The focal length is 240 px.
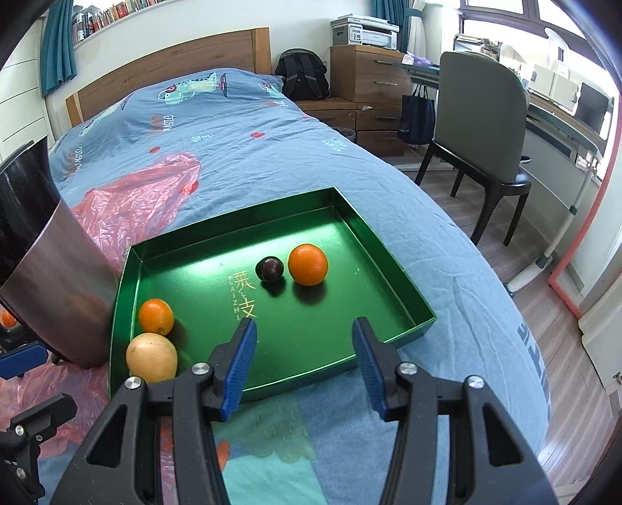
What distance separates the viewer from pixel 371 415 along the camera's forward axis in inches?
6.03

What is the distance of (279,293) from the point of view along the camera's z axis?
24.0 cm

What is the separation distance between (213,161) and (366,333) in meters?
0.516

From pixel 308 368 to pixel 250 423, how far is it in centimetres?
6.9

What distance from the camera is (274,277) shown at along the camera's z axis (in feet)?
0.776

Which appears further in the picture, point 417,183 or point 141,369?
point 417,183

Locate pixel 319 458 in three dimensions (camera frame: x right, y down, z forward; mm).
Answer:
(12, 149, 134)

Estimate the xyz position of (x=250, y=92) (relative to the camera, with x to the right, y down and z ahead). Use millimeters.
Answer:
(-271, -863, 983)

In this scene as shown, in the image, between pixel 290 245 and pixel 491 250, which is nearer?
pixel 290 245

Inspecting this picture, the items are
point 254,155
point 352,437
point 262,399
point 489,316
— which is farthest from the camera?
point 254,155

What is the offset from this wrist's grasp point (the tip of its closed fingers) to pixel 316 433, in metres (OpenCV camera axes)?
(0.009, 0.097, 0.020)

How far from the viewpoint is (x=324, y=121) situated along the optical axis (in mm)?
1339

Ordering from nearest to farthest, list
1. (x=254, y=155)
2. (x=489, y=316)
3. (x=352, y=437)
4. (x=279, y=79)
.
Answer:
(x=352, y=437)
(x=489, y=316)
(x=254, y=155)
(x=279, y=79)

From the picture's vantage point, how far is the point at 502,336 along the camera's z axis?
175mm

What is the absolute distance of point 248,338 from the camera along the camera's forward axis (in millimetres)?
105

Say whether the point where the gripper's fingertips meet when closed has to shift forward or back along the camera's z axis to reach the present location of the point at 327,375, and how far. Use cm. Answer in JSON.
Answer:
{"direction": "forward", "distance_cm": 4.3}

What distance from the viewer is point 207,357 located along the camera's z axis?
195mm

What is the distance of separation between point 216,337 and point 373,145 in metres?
1.693

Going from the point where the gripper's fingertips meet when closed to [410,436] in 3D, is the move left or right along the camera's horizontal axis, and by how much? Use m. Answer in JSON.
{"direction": "right", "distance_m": 0.027}

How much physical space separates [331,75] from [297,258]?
5.923 feet

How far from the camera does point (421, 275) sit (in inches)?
9.26

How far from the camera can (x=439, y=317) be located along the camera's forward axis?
201mm

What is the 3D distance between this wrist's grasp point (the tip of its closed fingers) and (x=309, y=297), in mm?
106

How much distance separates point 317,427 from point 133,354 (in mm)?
162

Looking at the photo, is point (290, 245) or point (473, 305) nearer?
point (473, 305)

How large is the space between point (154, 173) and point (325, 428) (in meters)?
0.577

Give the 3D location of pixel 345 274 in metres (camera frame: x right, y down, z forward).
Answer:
(0.044, 0.015, 0.251)
